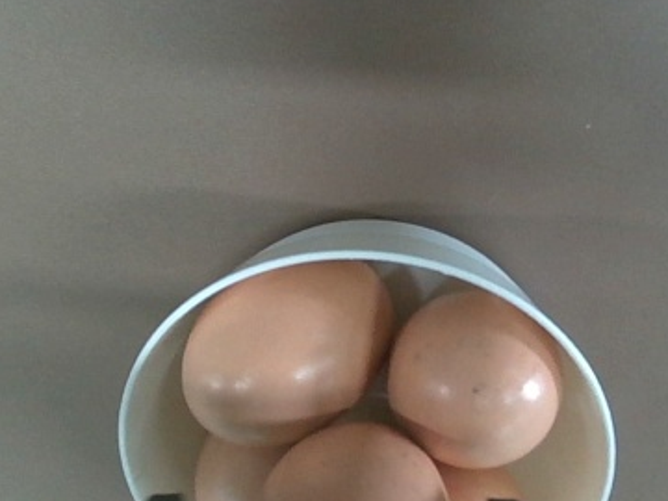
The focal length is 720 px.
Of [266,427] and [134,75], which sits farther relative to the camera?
[134,75]

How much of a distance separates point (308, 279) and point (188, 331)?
0.031 meters

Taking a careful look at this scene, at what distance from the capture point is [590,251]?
190 millimetres

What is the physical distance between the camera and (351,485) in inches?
5.74

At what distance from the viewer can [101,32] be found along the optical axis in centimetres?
18.1

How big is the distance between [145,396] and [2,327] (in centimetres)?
7.3

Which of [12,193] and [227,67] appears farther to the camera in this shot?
[12,193]

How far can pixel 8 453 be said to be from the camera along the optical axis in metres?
0.245

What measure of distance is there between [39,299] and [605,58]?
170 millimetres

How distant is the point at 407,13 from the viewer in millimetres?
170

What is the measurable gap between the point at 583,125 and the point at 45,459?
200 millimetres

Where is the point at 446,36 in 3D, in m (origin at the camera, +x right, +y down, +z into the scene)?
(0.027, -0.051, 0.172)

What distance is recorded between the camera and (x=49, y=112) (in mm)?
192

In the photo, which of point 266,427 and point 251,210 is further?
point 251,210

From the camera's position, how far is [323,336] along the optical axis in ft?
0.523

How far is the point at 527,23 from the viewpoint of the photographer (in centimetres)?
16.8

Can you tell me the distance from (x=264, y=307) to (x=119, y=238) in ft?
0.218

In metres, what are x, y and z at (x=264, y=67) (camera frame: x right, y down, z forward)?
(-0.017, -0.045, 0.180)

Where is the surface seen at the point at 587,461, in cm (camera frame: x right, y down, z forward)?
(6.2, 5.2, 17.1)

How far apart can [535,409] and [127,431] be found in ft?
0.319

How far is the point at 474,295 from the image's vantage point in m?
0.167
